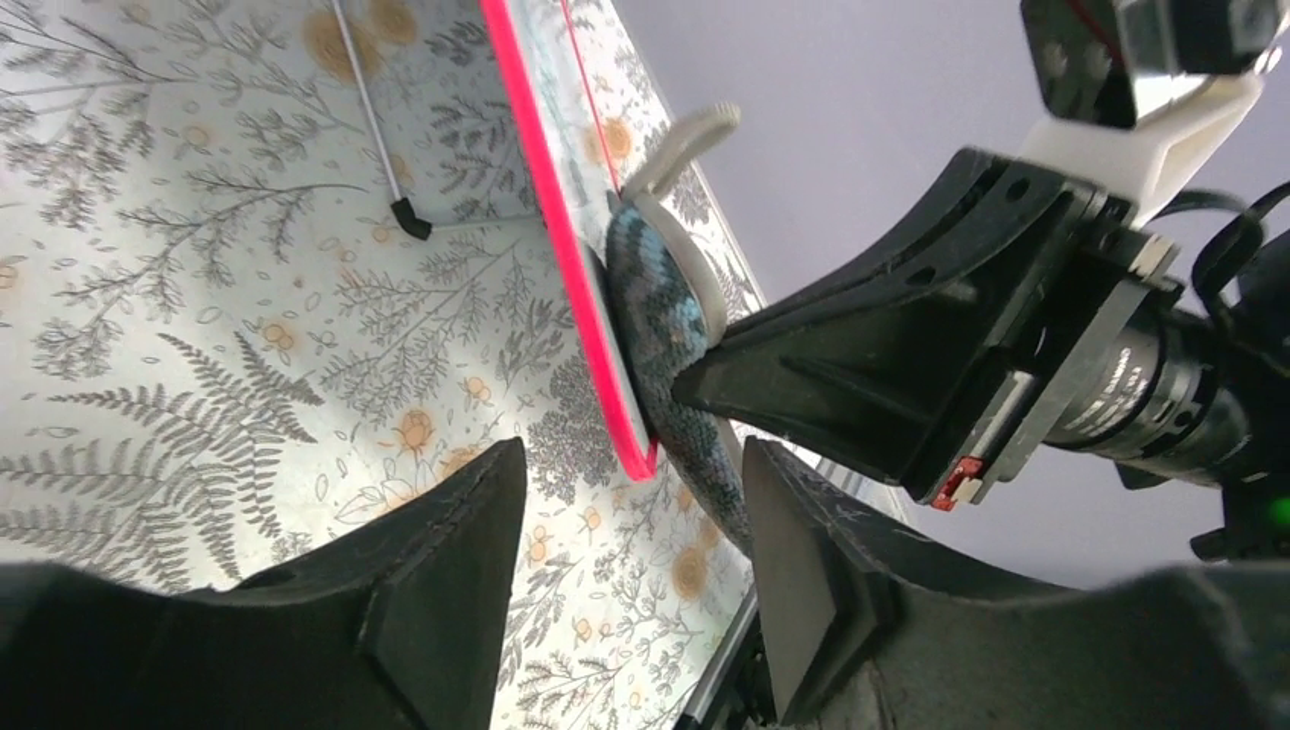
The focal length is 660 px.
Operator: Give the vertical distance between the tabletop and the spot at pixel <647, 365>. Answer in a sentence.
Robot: Its height is 20 centimetres.
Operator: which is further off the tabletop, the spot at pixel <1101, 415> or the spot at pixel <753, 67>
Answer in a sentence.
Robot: The spot at pixel <1101, 415> is higher.
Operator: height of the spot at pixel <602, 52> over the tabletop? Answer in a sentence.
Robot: It's 0 centimetres up.
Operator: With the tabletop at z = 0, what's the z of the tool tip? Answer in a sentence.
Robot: The tips are 23 centimetres up.
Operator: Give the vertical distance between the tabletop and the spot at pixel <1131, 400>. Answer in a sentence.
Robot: It's 30 centimetres up.
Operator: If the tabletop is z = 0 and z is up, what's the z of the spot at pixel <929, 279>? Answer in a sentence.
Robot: It's 27 centimetres up.
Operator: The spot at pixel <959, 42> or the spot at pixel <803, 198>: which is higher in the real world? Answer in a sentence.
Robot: It's the spot at pixel <959, 42>.
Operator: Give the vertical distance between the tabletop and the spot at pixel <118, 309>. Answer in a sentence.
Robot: It's 0 centimetres up.
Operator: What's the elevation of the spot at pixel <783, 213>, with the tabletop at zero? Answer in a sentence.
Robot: Its height is 2 centimetres.
